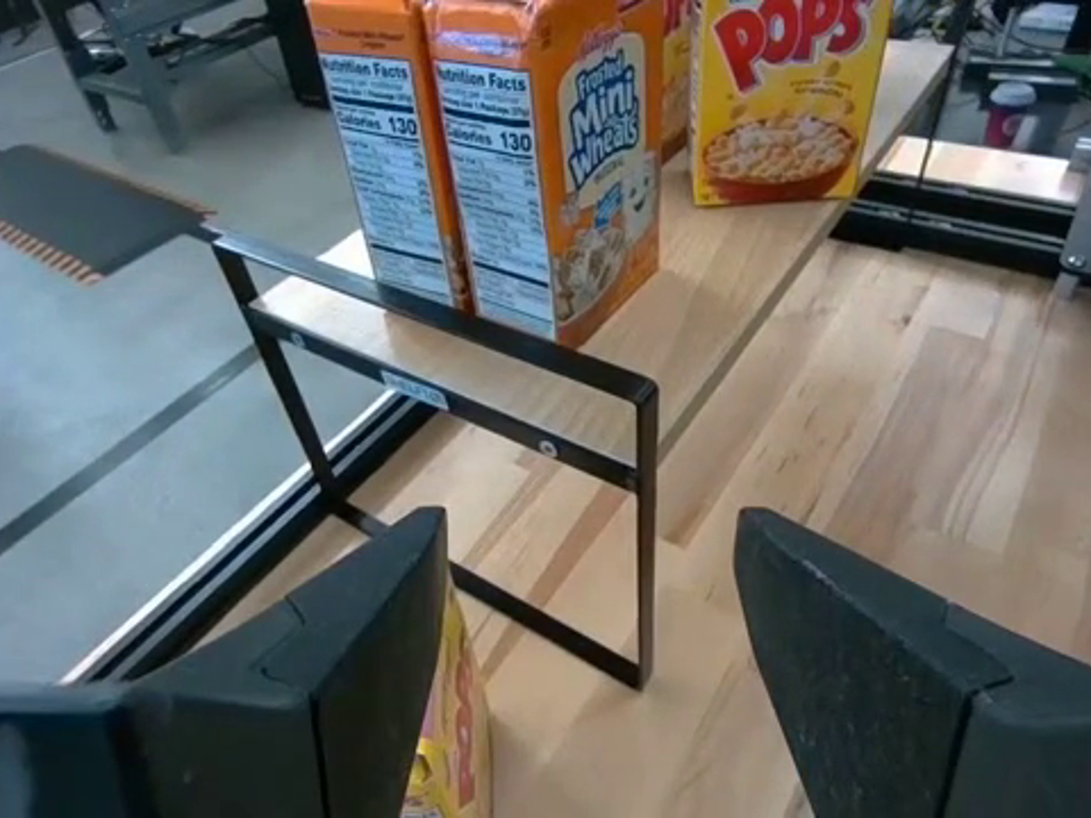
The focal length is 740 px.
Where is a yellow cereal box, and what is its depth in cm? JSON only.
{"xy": [789, 53], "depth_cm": 29.6}
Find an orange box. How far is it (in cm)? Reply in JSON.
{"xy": [405, 157], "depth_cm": 24.6}
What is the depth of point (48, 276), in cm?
244.1
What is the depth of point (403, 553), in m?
0.087
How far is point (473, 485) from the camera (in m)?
0.431
